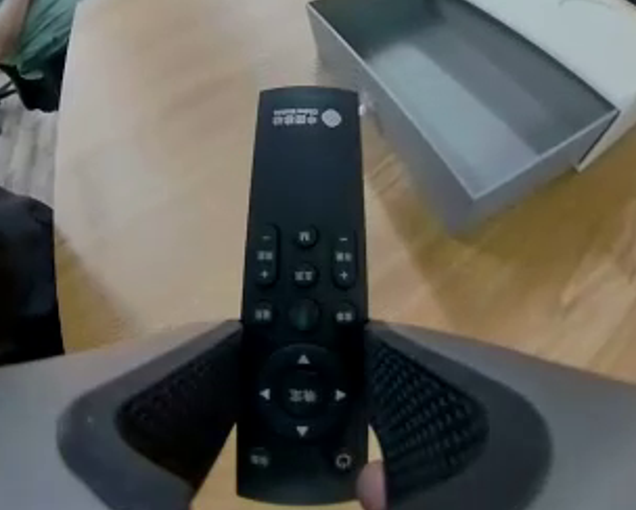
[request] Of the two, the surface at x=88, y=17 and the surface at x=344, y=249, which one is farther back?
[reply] The surface at x=88, y=17.
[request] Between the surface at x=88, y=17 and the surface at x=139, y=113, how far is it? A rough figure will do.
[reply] 43 centimetres.
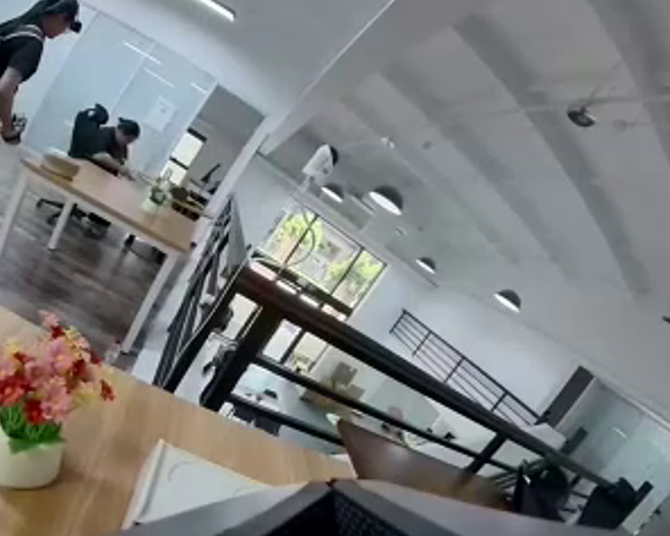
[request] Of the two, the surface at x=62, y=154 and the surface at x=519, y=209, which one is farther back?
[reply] The surface at x=519, y=209.
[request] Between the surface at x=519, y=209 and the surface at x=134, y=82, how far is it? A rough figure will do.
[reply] 581 centimetres.
